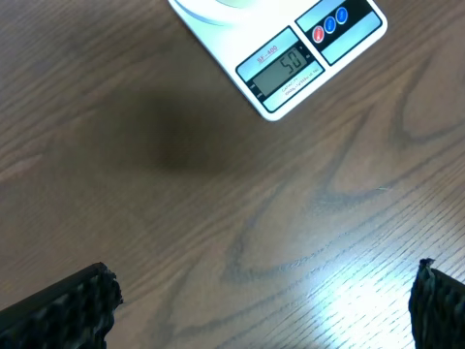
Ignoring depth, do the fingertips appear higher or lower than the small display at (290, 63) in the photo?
lower
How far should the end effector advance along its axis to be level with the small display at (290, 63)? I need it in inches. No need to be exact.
around 10 inches
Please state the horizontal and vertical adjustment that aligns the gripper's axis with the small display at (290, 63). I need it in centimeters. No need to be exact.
2 centimeters right, 4 centimeters up
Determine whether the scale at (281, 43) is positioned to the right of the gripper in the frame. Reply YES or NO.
YES
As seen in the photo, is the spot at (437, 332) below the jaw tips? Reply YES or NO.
YES
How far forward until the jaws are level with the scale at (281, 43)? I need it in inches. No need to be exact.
around 10 inches
